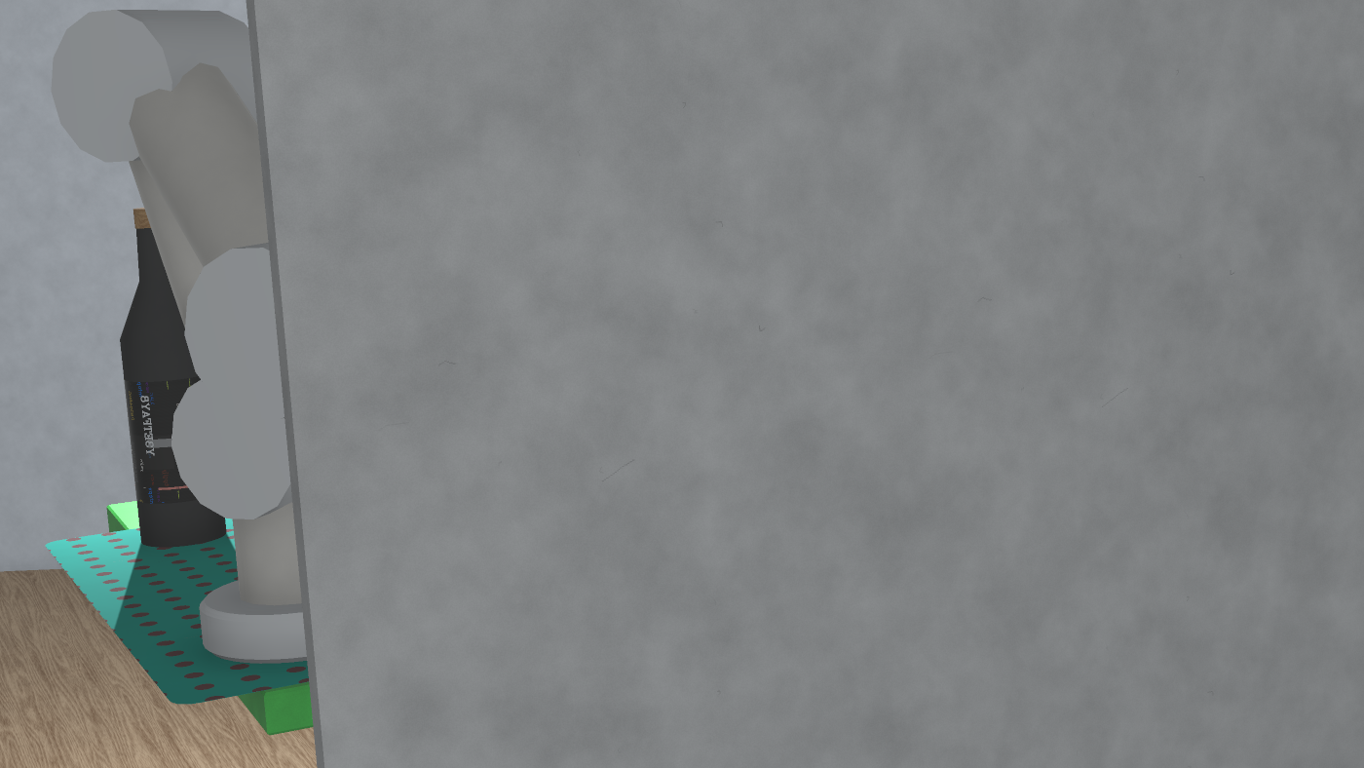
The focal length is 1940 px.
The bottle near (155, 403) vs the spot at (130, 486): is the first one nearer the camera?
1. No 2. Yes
2.
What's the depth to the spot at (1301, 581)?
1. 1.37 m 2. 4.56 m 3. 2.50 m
1.
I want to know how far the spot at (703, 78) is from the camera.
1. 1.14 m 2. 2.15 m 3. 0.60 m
1.
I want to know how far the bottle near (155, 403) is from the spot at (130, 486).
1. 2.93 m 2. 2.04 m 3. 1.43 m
1.
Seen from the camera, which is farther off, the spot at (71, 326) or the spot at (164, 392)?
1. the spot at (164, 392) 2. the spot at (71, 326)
2.
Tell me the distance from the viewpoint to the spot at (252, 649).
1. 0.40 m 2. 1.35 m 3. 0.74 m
2.
